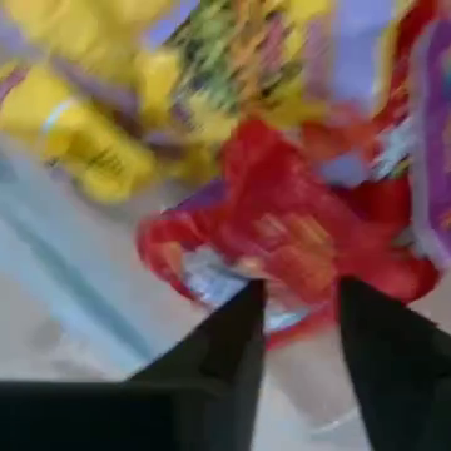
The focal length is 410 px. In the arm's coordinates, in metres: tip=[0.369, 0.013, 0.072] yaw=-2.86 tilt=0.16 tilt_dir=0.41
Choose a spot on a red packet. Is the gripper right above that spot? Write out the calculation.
Red packet: at (271, 232)
Going straight down, the gripper lands at: (313, 258)
Gap right in the image: about -0.013 m
Gap up in the image: about 0.008 m
Image right, in the arm's axes = (cos(yaw), sin(yaw)) = (cos(-2.86), sin(-2.86)) = (-0.961, -0.278)
Image up, in the arm's axes = (-sin(yaw), cos(yaw)) = (0.278, -0.961)
Move = gap right * image right + gap up * image up = -0.013 * (-0.961, -0.278) + 0.008 * (0.278, -0.961) = (0.015, -0.004) m
New position = tip + move = (0.369, 0.013) + (0.015, -0.004) = (0.384, 0.009) m
Distance to move = sqrt(0.015^2 + (-0.004)^2) = 0.016 m
Lined up (within 0.02 m)? 0.016 < 0.02, so yes
